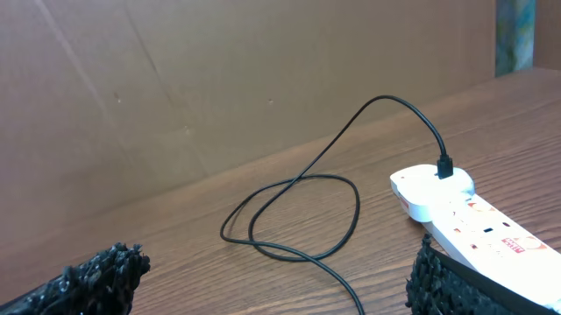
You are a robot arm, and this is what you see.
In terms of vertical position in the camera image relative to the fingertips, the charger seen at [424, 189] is further up.
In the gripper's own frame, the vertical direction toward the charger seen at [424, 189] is down.
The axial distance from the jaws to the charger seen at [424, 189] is 0.185 m.
